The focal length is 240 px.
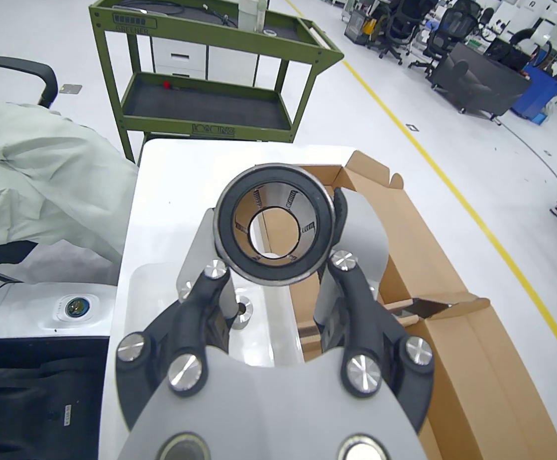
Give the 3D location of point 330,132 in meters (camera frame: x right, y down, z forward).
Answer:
(0.406, -0.783, 1.855)

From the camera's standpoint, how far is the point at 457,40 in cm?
306.3

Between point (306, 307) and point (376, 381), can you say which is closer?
point (376, 381)

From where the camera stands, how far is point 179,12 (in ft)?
2.401

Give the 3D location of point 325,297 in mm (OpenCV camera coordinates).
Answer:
(18, 27, 95)

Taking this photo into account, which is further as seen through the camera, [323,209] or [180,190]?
[180,190]

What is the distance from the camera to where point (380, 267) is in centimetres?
9.5

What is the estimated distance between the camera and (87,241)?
0.584m

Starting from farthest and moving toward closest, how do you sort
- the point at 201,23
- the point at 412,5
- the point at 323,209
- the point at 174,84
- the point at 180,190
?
1. the point at 412,5
2. the point at 174,84
3. the point at 201,23
4. the point at 180,190
5. the point at 323,209

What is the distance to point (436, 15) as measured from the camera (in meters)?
3.385

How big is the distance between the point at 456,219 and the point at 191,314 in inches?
79.92

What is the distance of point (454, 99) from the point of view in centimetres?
325.0

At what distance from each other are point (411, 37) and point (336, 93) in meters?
2.489

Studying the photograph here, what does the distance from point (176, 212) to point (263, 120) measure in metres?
0.727

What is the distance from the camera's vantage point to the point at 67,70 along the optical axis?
5.095ft

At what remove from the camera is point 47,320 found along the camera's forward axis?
52.0cm

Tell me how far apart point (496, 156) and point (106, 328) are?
11.887 ft
